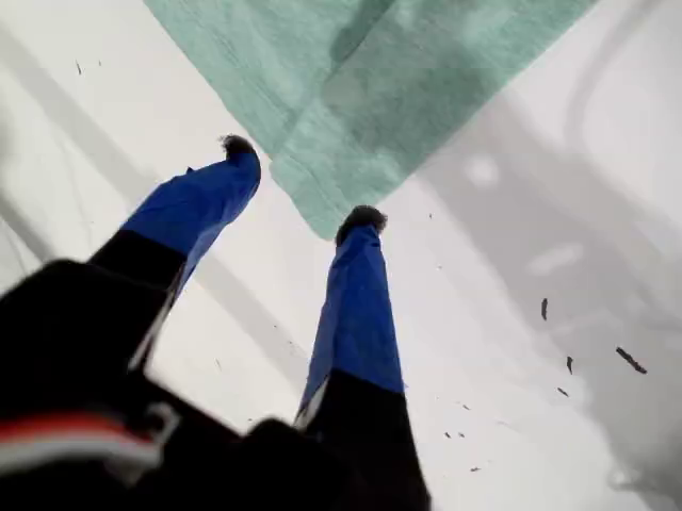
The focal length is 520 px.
the t-shirt at pixel (x=405, y=96) camera depth = 22cm.
farther from camera (the surface at (x=632, y=77) vs the surface at (x=228, y=278)) = The surface at (x=228, y=278).
distance from camera to the surface at (x=642, y=19) = 17cm.
distance from camera to the surface at (x=668, y=261) = 20cm.
